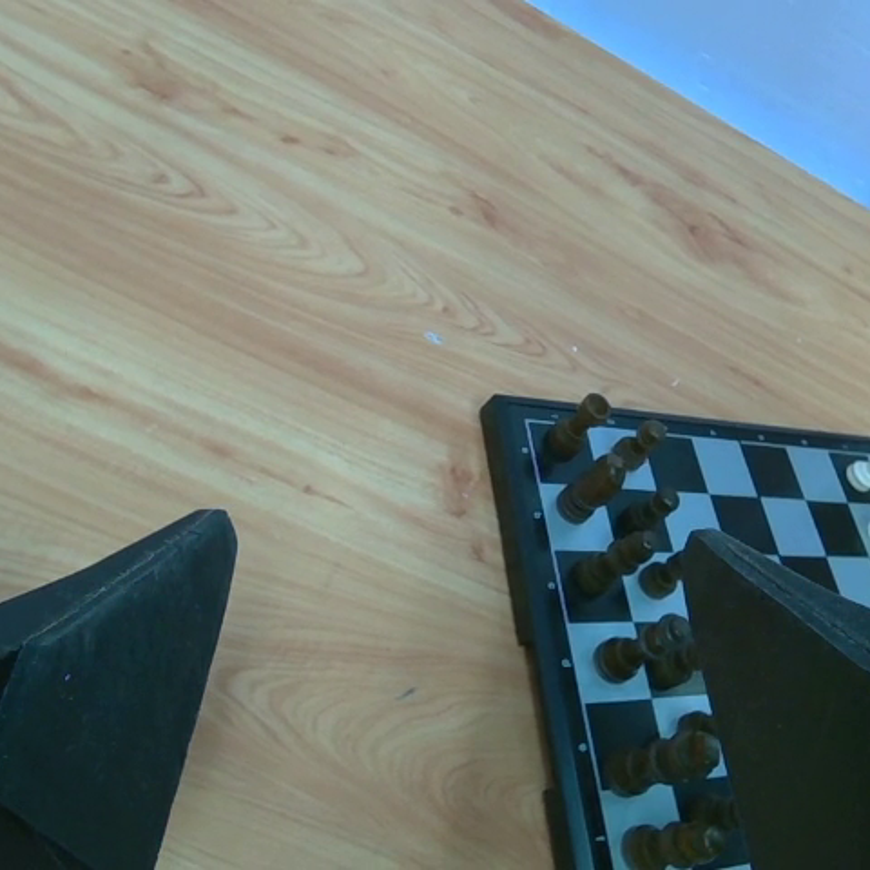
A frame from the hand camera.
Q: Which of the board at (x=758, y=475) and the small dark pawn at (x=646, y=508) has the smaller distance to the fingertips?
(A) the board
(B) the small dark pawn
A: (B)
